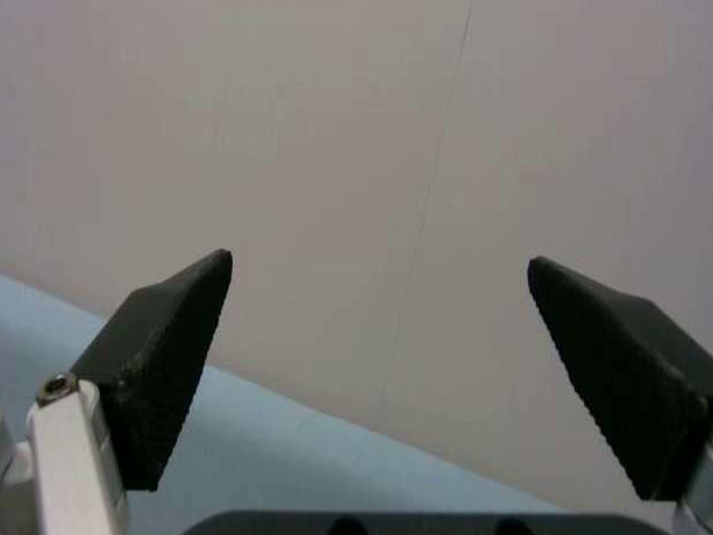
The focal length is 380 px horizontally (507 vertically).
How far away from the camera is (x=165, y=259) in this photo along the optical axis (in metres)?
0.62

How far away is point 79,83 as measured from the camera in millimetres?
589

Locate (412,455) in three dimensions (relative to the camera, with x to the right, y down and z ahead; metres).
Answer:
(0.085, 0.216, 0.577)

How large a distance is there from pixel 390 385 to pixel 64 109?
2.082ft

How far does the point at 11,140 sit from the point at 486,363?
2.739 ft

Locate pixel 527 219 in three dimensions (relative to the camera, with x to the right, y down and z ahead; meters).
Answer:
(0.263, -0.056, 0.584)

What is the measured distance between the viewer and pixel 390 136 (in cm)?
58.8

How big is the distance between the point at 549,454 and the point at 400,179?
41.1 centimetres

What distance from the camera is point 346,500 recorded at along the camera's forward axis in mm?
527

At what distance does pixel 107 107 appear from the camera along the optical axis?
591mm

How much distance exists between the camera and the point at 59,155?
60.4cm

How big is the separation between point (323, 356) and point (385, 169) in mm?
252

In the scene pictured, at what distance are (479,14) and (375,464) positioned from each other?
52.5 centimetres

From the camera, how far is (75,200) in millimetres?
612

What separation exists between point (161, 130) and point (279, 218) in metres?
0.22

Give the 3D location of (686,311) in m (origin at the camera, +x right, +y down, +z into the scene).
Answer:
(0.498, 0.049, 0.572)

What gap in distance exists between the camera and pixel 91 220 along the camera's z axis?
2.016 feet

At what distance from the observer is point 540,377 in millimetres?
601
